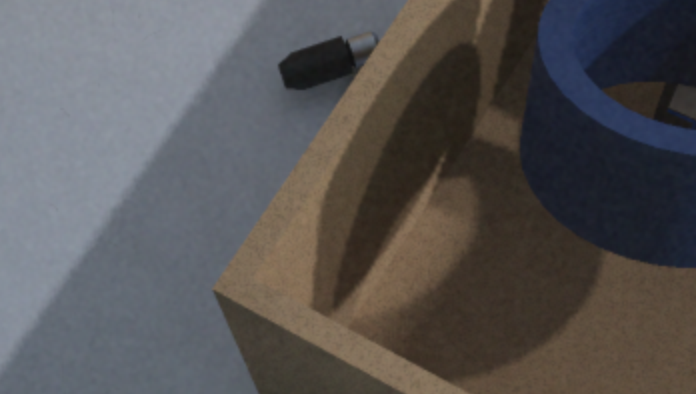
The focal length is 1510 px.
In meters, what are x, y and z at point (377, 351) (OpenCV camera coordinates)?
(0.009, 0.046, 0.452)

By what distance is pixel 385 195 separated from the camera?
54.9 cm

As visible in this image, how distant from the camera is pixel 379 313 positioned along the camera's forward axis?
0.584 m

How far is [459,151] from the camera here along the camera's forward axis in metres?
0.609

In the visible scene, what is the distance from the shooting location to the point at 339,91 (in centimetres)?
63.5

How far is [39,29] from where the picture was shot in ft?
2.181

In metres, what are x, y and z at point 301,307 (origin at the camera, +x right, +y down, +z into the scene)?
(-0.014, 0.034, 0.461)

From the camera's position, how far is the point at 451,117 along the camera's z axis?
0.578 meters

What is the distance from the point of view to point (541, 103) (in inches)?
18.72

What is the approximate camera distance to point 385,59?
49.8 cm

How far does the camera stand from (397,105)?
1.691ft
